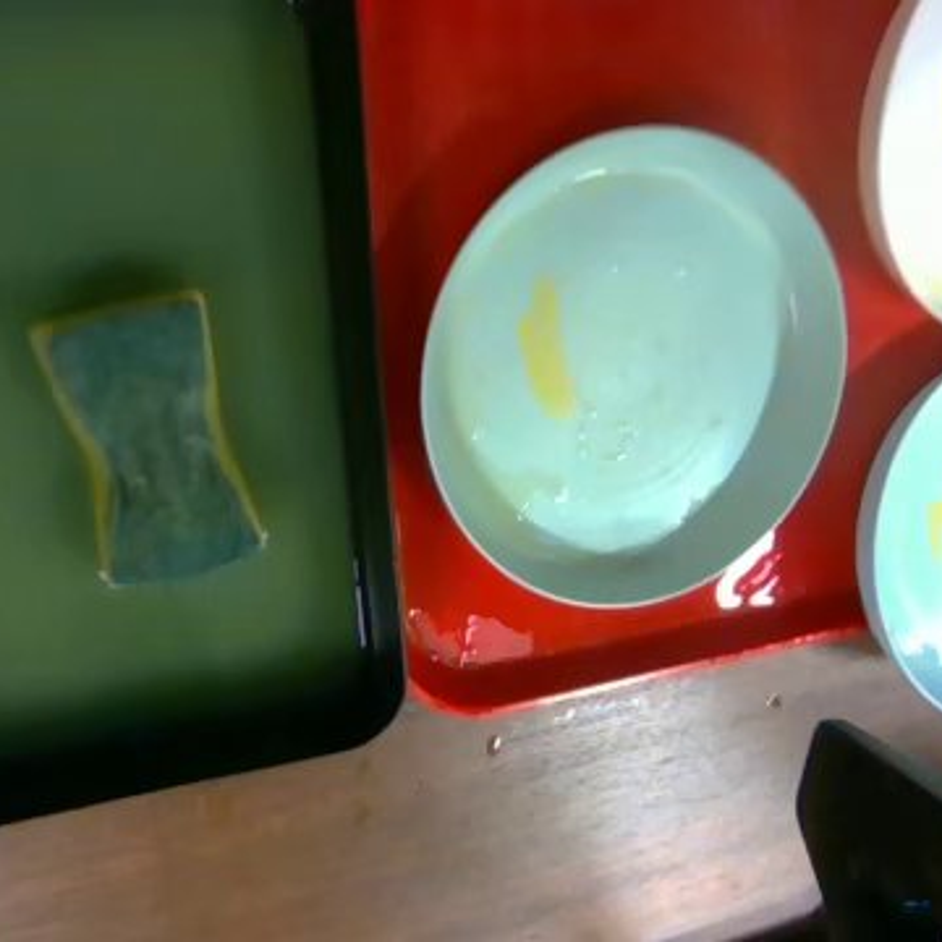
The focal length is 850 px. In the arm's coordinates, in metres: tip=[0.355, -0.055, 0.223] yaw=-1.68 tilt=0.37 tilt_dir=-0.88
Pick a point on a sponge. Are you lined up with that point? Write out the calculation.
Sponge: at (129, 351)
Where the gripper would land: (231, 456)
Error right in the image ~ -0.032 m
Error up in the image ~ 0.037 m
Image right, in the arm's axes = (cos(yaw), sin(yaw)) = (cos(-1.68), sin(-1.68)) = (-0.109, -0.994)
Image up, in the arm's axes = (-sin(yaw), cos(yaw)) = (0.994, -0.109)
Move = error right * image right + error up * image up = -0.032 * (-0.109, -0.994) + 0.037 * (0.994, -0.109) = (0.040, 0.028) m
New position = tip + move = (0.355, -0.055) + (0.040, 0.028) = (0.395, -0.027) m
Length of the move = sqrt(0.040**2 + 0.028**2) = 0.049 m
Lined up (within 0.02 m)? 0.049 >= 0.02, so no
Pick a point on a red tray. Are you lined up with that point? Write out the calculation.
Red tray: at (501, 77)
Where the gripper would land: (231, 456)
Error right in the image ~ 0.101 m
Error up in the image ~ 0.134 m
Image right, in the arm's axes = (cos(yaw), sin(yaw)) = (cos(-1.68), sin(-1.68)) = (-0.109, -0.994)
Image up, in the arm's axes = (-sin(yaw), cos(yaw)) = (0.994, -0.109)
Move = error right * image right + error up * image up = 0.101 * (-0.109, -0.994) + 0.134 * (0.994, -0.109) = (0.122, -0.115) m
New position = tip + move = (0.355, -0.055) + (0.122, -0.115) = (0.477, -0.170) m
Length of the move = sqrt(0.122**2 + (-0.115)**2) = 0.168 m
Lined up (within 0.02 m)? 0.168 >= 0.02, so no
